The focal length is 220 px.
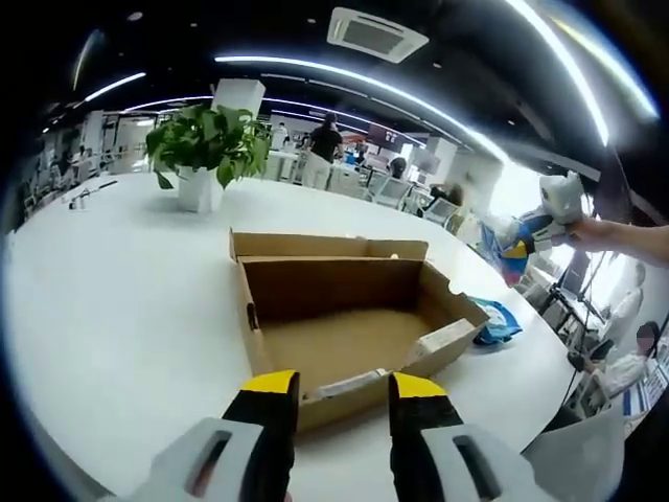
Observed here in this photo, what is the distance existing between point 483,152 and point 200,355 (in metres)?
6.175

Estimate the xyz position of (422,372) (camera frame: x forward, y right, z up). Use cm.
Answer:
(21.9, 8.8, -11.3)

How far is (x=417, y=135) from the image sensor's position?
198.36 inches

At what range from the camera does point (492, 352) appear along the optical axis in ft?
1.102

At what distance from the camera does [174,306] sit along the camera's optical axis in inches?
9.02

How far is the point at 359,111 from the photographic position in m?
4.697

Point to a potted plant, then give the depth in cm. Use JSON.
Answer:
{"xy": [204, 152], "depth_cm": 37.1}

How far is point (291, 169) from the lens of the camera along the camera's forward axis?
2.938m

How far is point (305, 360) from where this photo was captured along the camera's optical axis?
0.234 meters

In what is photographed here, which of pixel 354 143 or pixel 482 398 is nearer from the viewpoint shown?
pixel 482 398

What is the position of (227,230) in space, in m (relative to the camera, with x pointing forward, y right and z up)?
(0.446, -0.268, 0.096)

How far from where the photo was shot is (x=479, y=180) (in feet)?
14.366

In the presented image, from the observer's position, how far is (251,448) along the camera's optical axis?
47 millimetres

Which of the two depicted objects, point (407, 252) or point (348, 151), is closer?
point (407, 252)

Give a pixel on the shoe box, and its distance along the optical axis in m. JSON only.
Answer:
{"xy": [345, 324], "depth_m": 0.305}

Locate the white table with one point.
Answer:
(115, 303)

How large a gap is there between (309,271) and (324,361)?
0.107 meters

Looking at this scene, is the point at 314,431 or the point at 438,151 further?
the point at 438,151

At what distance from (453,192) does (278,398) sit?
319.2cm

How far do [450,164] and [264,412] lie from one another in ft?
20.513
